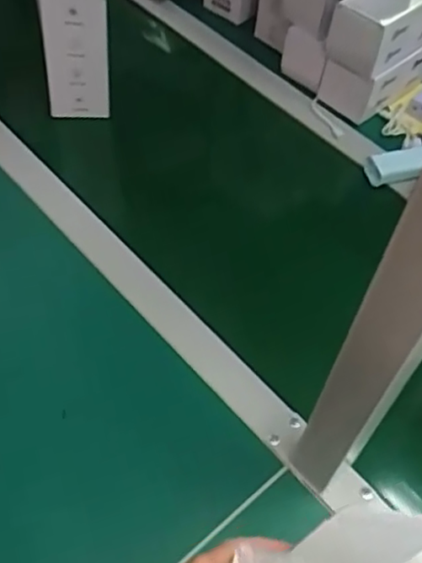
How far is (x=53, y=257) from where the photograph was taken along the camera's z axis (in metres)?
0.690

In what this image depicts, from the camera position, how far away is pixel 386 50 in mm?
752

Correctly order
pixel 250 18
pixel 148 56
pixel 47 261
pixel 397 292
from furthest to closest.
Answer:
pixel 148 56, pixel 250 18, pixel 47 261, pixel 397 292

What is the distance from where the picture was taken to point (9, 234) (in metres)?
0.688

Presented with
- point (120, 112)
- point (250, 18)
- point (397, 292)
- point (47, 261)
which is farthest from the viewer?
point (120, 112)

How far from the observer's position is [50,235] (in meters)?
0.698

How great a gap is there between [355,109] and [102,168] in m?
0.652

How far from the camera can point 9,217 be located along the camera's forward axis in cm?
69.3

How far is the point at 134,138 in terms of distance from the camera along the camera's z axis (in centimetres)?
126.6

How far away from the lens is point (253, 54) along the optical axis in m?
0.968

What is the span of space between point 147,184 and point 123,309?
70.7cm

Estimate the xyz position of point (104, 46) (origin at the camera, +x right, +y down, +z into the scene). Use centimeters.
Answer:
(-12.5, -27.7, 74.0)

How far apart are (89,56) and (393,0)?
405mm

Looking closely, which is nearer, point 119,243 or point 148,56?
point 119,243

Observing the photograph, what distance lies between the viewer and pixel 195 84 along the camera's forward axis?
116.3 cm

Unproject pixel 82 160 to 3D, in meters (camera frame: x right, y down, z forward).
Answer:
(-0.266, -0.251, 1.302)

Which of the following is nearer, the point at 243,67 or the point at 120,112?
the point at 243,67

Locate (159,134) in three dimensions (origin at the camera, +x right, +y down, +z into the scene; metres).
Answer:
(-0.103, -0.295, 1.258)

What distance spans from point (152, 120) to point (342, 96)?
0.504 m

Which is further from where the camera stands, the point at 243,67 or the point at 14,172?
the point at 243,67

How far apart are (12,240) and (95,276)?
99mm

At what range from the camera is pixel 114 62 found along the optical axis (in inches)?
43.52

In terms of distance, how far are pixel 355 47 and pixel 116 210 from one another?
2.408 feet
